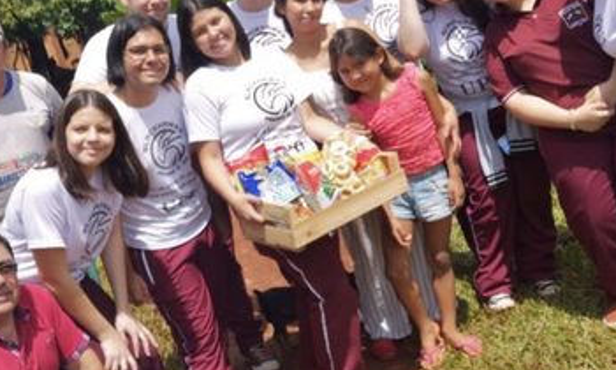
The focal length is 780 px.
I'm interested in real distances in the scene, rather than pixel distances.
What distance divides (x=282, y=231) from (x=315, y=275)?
1.25ft

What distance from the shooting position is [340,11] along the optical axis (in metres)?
4.04

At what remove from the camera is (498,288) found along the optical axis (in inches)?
164

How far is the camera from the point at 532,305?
4108 mm

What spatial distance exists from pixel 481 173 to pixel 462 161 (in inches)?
4.5

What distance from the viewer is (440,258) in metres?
3.87

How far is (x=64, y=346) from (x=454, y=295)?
1987 mm

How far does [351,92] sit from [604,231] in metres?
1.29

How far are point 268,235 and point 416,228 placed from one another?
981mm

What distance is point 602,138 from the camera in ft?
11.5

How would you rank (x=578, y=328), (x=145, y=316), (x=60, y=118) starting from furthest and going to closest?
(x=145, y=316) → (x=578, y=328) → (x=60, y=118)

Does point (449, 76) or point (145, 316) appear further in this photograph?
point (145, 316)

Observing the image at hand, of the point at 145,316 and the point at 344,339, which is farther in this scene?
the point at 145,316

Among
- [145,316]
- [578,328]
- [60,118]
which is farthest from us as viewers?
[145,316]

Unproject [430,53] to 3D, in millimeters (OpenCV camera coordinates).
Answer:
(597, -644, 3860)

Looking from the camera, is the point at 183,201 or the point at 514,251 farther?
the point at 514,251

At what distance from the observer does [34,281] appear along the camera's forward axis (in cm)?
333

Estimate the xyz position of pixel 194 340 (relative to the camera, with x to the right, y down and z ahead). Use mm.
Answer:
(-513, 702, 3487)

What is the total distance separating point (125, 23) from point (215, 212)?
103 centimetres

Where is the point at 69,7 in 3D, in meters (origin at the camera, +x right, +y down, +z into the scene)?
(-5.05, -3.75, 16.08)

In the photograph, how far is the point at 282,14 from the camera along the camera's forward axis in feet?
12.6

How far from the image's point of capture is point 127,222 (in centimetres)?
348

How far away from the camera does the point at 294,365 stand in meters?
4.26
